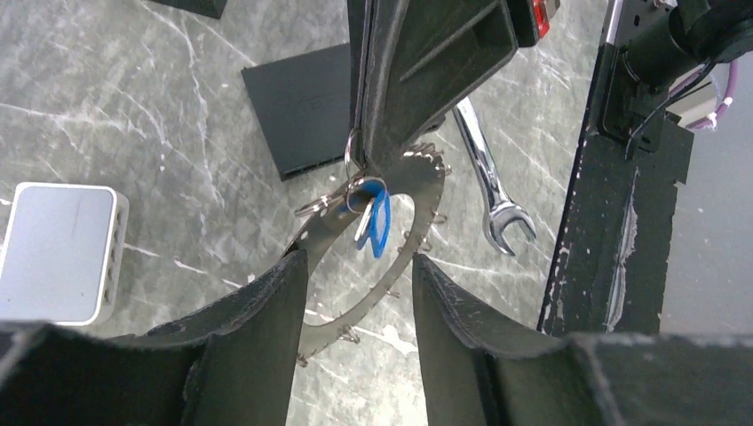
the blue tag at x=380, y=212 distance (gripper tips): 0.029 metres
